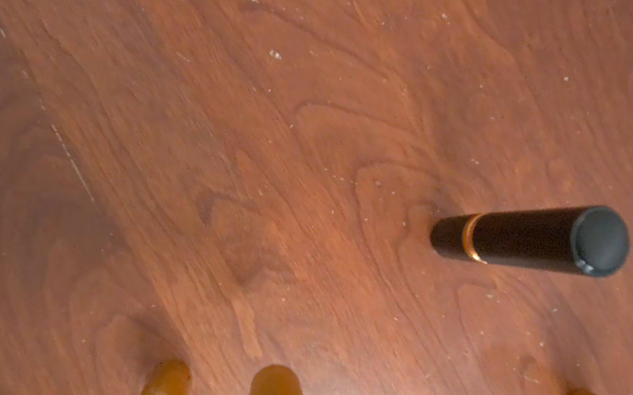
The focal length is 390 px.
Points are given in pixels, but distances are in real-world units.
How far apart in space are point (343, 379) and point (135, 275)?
0.109 metres

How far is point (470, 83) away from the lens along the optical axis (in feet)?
0.696

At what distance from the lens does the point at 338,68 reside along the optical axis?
197mm

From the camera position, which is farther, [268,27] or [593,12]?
[593,12]

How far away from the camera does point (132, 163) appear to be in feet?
0.564

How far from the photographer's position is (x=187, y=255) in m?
0.174

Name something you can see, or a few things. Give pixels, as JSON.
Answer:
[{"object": "gold lipstick", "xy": [275, 391]}, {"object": "gold band", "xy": [467, 238]}]

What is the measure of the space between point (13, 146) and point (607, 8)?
0.312 meters

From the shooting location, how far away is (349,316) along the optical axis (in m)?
0.189

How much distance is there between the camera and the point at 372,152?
197 mm

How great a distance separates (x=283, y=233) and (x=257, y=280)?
24 mm

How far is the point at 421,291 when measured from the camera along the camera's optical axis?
0.650 feet

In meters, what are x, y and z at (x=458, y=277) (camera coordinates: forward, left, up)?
(0.203, -0.071, -0.038)

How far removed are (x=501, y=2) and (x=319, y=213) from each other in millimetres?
145

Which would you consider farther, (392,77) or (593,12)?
(593,12)

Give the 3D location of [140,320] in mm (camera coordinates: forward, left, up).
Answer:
(167, 80, -52)

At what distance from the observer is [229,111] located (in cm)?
18.3

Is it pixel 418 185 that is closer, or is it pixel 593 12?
pixel 418 185
